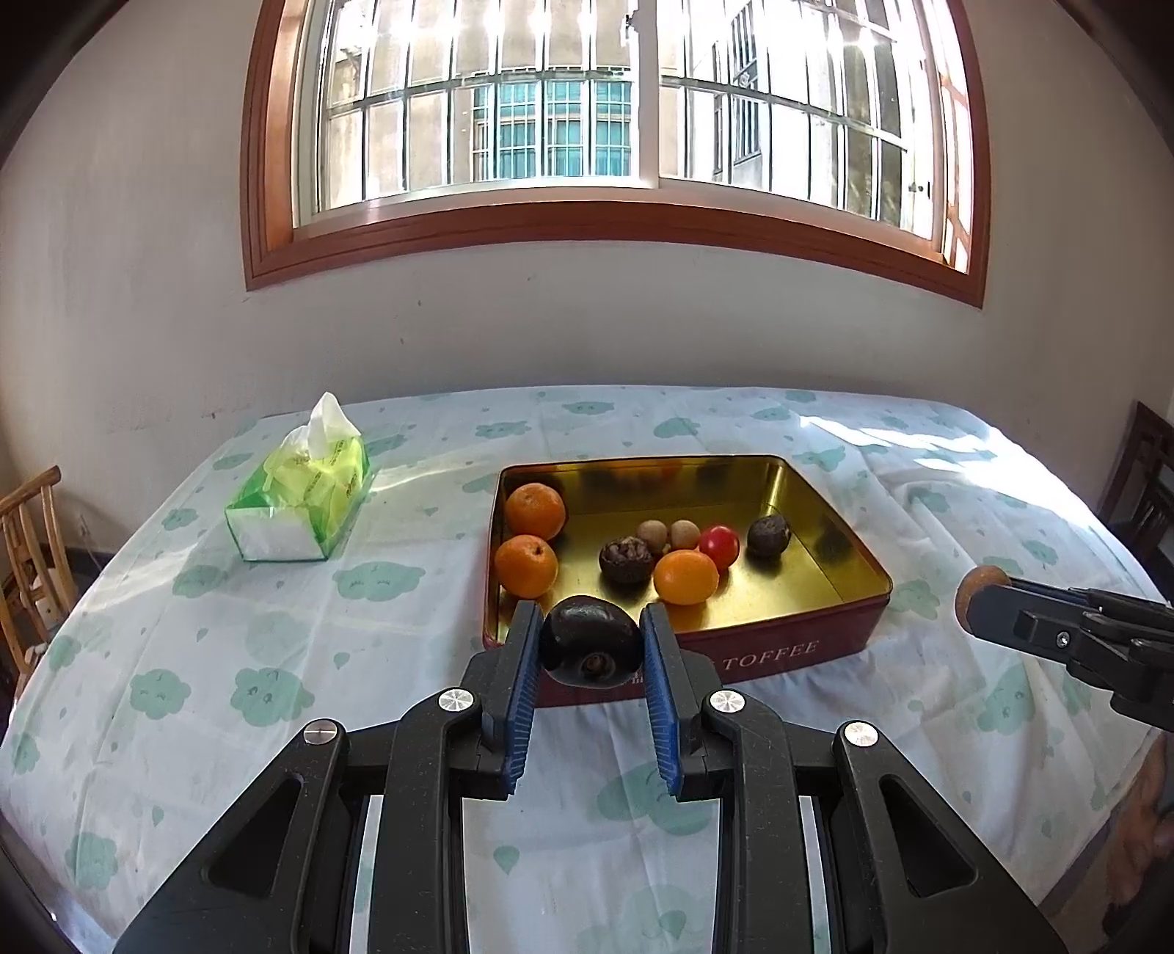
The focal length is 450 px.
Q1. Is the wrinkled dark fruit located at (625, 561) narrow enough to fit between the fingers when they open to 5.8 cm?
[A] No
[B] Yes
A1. [B]

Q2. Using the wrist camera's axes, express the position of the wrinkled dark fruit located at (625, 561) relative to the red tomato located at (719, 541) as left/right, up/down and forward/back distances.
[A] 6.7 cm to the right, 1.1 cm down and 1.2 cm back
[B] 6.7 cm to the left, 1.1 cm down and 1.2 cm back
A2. [B]

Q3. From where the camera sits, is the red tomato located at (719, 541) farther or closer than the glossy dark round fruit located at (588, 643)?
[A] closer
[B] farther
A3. [B]

